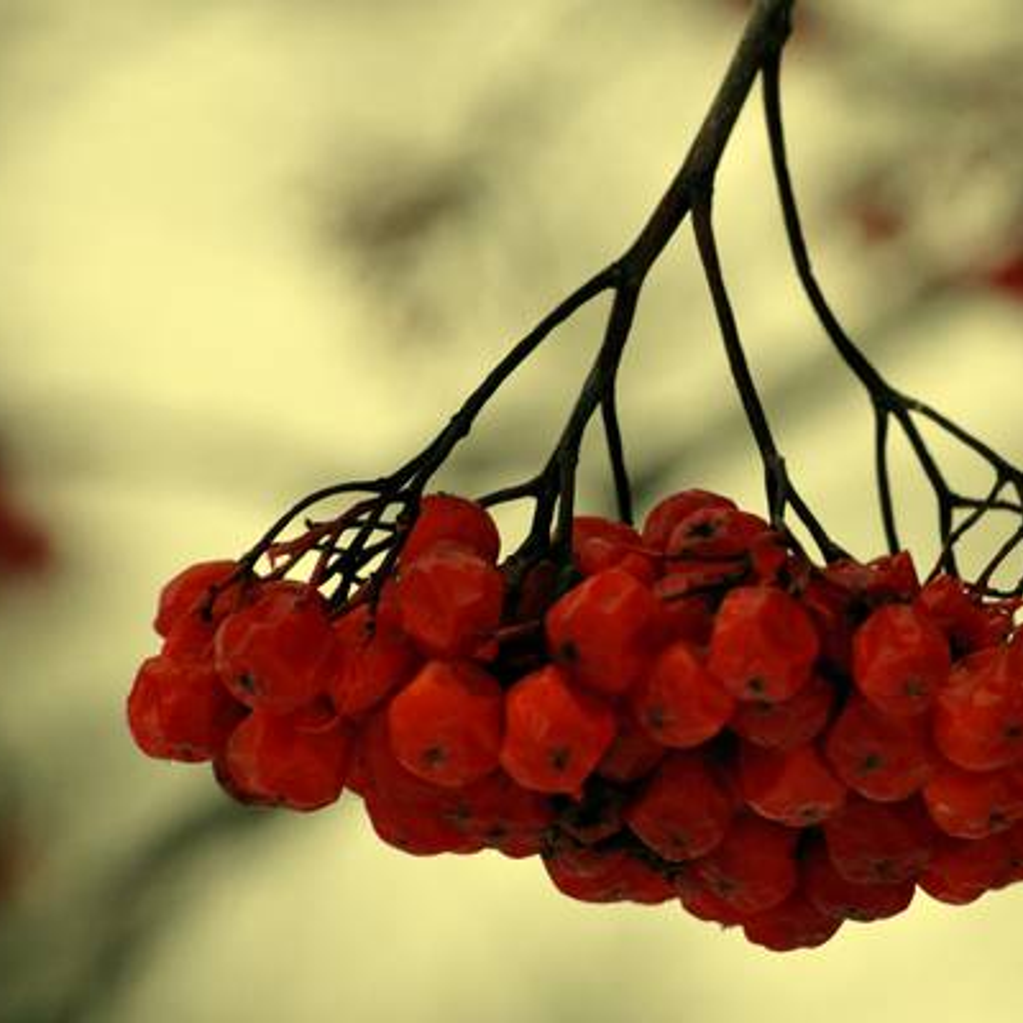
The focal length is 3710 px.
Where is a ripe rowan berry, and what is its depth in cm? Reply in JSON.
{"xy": [413, 799], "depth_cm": 24.9}
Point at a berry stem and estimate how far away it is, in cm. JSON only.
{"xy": [916, 407], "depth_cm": 26.4}
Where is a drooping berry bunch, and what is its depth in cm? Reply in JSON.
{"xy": [650, 714], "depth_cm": 24.1}
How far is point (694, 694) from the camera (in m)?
0.238
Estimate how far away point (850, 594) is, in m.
0.245
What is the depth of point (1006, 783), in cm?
24.7
